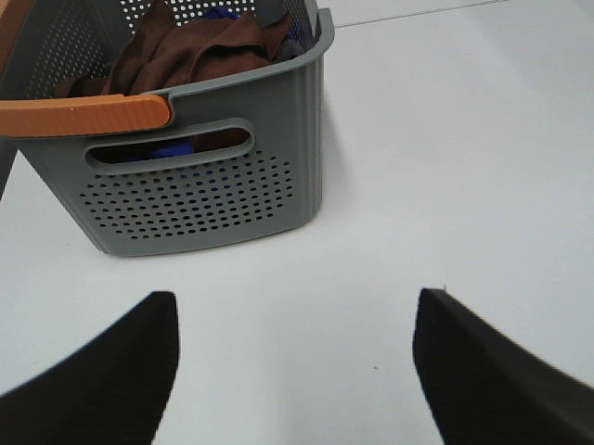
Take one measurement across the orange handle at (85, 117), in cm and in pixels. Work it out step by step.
Physical size ≈ 2.6 cm
Edge pixels: (84, 96), (87, 135)
Apparent size = √((87 - 84)² + (135 - 96)²) = 39 px
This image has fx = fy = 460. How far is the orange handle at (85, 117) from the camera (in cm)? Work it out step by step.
Depth = focal length × physical size / apparent size = 460 × 2.6 / 39 = 30.7 cm
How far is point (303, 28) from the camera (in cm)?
41.5
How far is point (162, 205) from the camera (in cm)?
38.3
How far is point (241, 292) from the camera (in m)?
0.414
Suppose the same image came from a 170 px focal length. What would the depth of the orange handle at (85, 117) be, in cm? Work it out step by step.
Depth = focal length × physical size / apparent size = 170 × 2.6 / 39 = 11.3 cm
